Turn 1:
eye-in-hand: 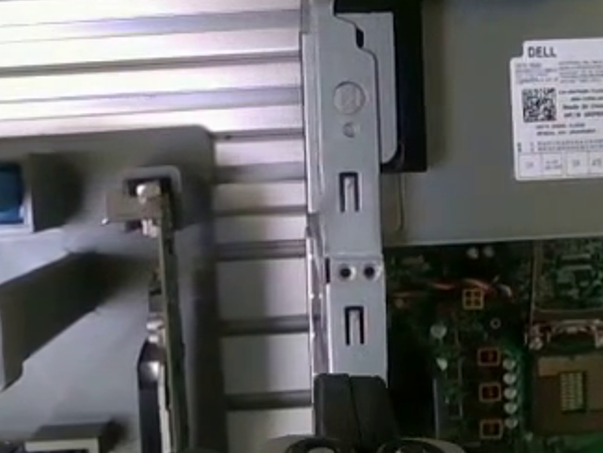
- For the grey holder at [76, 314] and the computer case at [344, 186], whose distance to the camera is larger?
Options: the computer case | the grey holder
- the grey holder
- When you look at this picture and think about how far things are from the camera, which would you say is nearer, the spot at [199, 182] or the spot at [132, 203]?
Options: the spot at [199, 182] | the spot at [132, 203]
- the spot at [132, 203]
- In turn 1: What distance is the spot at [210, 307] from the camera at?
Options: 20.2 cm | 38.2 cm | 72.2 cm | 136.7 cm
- 38.2 cm
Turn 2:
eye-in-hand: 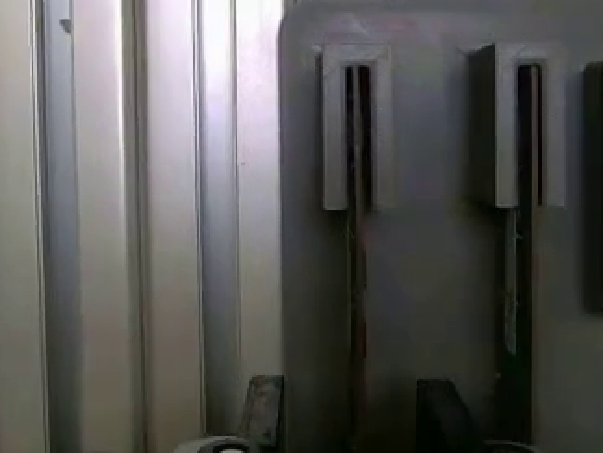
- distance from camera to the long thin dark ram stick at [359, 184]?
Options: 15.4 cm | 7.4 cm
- 15.4 cm
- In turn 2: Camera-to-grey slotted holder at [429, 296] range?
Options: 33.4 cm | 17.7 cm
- 17.7 cm
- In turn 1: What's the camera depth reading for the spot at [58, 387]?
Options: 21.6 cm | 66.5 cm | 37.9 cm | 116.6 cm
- 37.9 cm
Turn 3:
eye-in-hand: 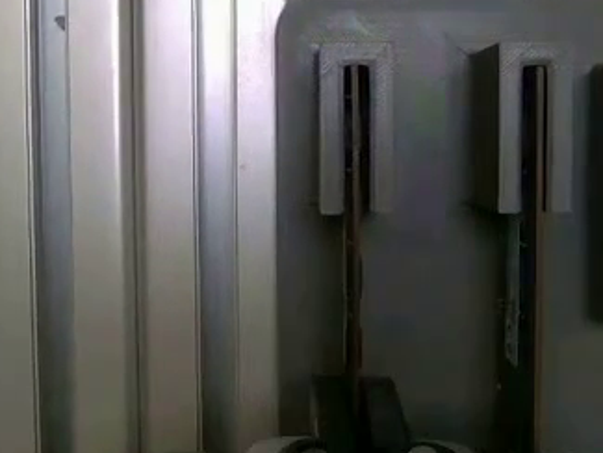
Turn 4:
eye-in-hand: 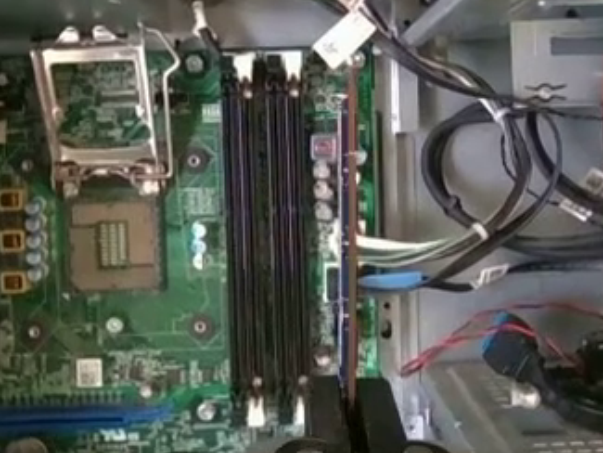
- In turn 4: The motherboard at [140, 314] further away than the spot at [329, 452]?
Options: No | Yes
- Yes
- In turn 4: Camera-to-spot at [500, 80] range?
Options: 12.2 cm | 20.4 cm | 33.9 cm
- 33.9 cm
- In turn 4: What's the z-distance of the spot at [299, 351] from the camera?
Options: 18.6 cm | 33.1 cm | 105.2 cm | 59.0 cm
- 33.1 cm
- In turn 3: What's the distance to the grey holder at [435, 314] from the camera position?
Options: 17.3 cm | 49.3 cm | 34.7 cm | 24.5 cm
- 17.3 cm
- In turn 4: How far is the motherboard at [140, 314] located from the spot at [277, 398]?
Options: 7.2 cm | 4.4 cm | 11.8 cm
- 7.2 cm
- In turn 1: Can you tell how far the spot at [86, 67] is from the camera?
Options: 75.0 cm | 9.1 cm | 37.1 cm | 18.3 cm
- 37.1 cm
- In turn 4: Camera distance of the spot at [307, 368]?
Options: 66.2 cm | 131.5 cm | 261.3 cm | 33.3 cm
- 33.3 cm
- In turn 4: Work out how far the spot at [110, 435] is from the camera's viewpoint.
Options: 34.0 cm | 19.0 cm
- 34.0 cm
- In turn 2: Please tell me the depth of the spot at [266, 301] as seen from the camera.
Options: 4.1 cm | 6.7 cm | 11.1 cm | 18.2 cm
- 18.2 cm
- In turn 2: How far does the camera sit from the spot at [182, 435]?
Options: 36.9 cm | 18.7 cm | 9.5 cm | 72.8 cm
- 18.7 cm
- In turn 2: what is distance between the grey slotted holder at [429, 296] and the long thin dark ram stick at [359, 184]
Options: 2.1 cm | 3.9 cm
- 3.9 cm
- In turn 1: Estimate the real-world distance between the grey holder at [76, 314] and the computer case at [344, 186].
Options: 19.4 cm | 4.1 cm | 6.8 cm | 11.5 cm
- 19.4 cm
